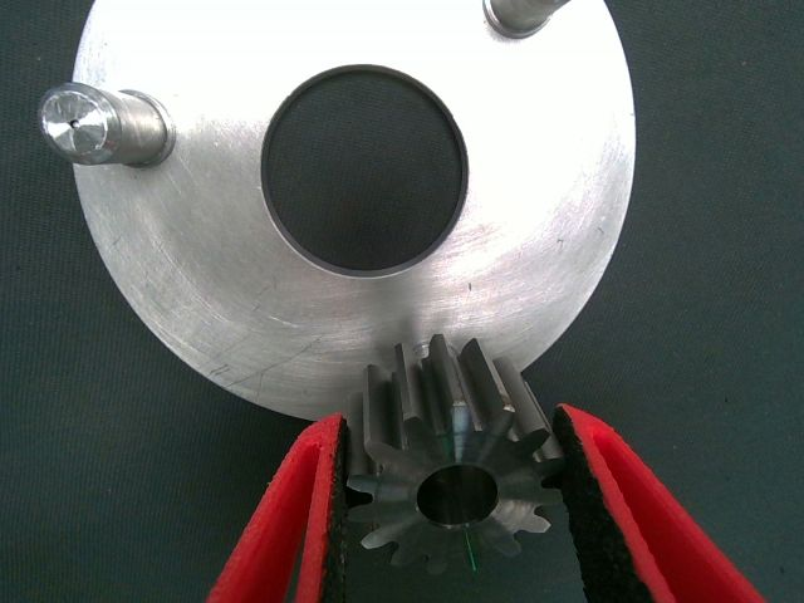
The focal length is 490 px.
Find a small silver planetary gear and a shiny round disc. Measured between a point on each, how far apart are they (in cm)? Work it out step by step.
Small silver planetary gear: at (451, 484), depth ≈ 9.1 cm
Shiny round disc: at (190, 289), depth ≈ 12.6 cm
Difference in the image plane ≈ 7.5 cm
Depth difference = 12.6 - 9.1 = 3.5 cm
Straight-line distance = √(difference in the image plane² + depth difference²) = √(7.5² + 3.5²) = 8.3 cm
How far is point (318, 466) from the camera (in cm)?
7.8
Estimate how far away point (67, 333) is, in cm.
13.1
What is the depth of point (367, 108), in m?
0.119
